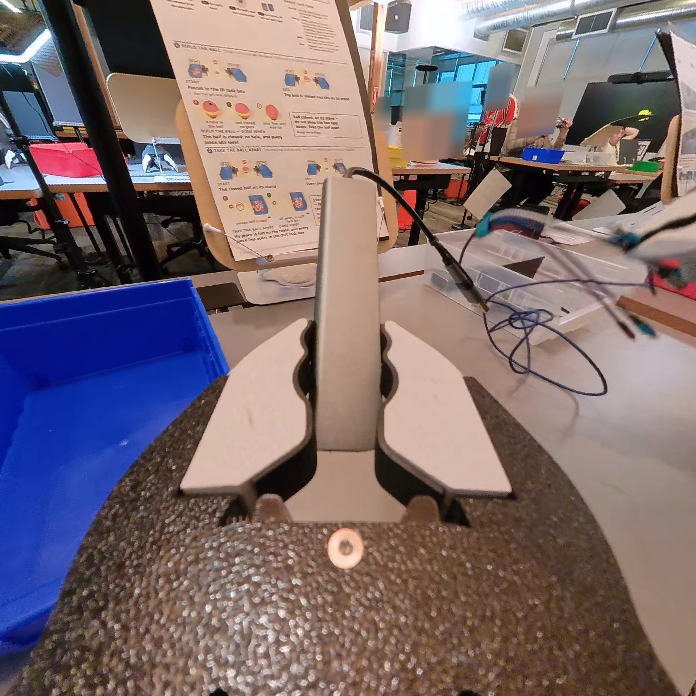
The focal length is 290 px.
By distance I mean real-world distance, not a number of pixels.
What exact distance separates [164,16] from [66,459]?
532mm

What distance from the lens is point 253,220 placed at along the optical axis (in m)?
0.428

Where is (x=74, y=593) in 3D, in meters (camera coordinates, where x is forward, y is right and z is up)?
(0.047, -0.044, -0.040)

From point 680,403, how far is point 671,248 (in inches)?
11.51

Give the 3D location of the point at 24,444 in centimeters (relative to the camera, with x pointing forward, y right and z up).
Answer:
(28.7, -31.7, -9.4)

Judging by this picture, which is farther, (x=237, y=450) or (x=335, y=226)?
(x=335, y=226)

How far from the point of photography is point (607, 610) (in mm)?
45

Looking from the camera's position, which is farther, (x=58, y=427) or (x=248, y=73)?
(x=248, y=73)

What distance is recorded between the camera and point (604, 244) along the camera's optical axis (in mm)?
931

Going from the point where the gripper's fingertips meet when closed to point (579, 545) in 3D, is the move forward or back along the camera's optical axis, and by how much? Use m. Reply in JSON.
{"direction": "back", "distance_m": 0.090}

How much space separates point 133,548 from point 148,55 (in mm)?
1716

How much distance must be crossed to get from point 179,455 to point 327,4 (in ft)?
2.318

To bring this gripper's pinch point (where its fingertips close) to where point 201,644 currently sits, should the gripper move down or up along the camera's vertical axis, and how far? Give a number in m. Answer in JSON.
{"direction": "down", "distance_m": 0.050}

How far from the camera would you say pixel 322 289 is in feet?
0.427

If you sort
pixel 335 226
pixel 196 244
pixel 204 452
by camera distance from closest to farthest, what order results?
pixel 204 452, pixel 335 226, pixel 196 244

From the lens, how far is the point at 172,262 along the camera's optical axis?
2.319 m

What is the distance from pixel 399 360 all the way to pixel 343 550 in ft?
0.199

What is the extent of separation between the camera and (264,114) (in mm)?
426

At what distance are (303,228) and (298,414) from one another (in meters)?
0.443

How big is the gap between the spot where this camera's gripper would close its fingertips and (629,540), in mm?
316

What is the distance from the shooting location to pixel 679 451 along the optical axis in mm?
326

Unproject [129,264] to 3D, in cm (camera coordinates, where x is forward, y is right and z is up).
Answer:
(219.2, -163.9, 63.0)

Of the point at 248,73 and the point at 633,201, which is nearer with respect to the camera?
the point at 248,73

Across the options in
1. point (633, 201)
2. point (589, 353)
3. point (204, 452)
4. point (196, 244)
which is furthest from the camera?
point (633, 201)

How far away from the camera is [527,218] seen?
22.78 inches

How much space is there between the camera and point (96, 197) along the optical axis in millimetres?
1456

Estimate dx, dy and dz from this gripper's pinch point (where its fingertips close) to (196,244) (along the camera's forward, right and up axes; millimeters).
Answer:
(2104, -1164, 783)
